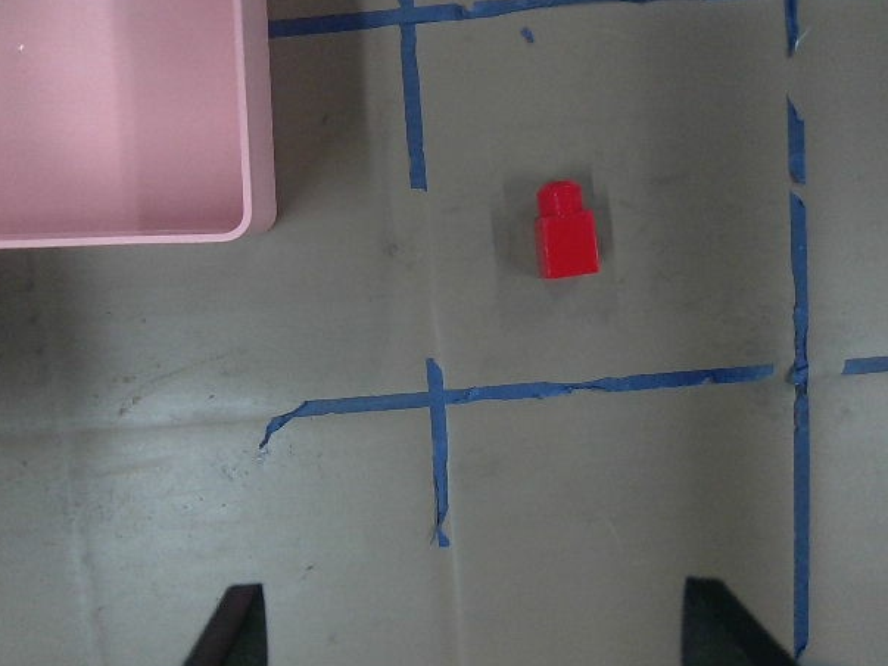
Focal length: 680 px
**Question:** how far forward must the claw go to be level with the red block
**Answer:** 10.0 in

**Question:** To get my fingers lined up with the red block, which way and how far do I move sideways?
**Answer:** 2.9 in right

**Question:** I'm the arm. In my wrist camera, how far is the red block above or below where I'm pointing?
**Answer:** 3.5 in up

